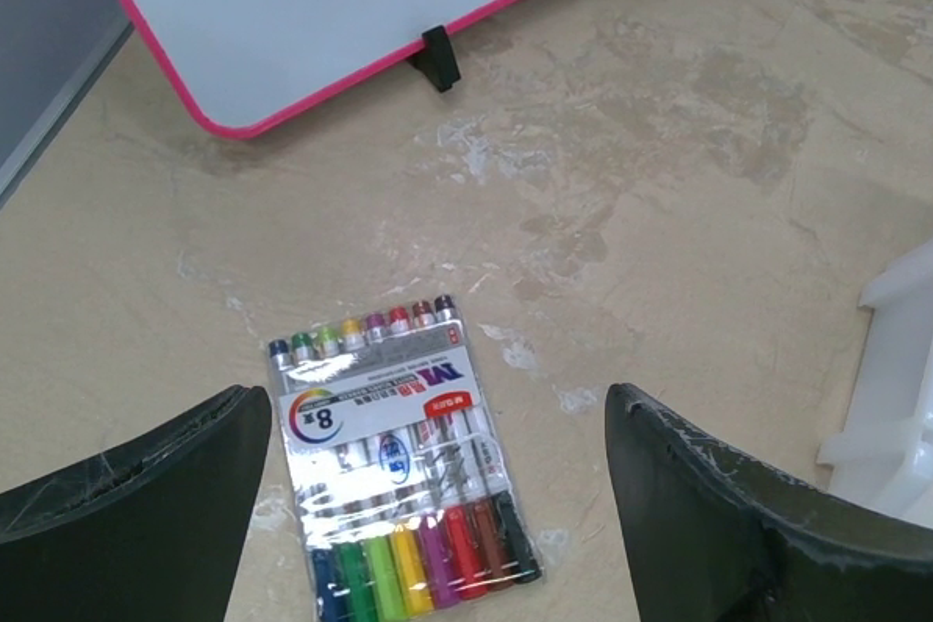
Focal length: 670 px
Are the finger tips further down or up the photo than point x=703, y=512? In the photo, the finger tips appear further up.
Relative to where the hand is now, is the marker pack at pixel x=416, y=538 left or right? To line up with the marker pack at pixel x=416, y=538, the gripper must shift left.
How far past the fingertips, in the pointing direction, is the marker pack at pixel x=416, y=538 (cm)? Along the tool axis, the marker pack at pixel x=416, y=538 sits beyond the tool tip by 3.8 cm.
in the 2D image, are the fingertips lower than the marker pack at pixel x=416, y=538 No.
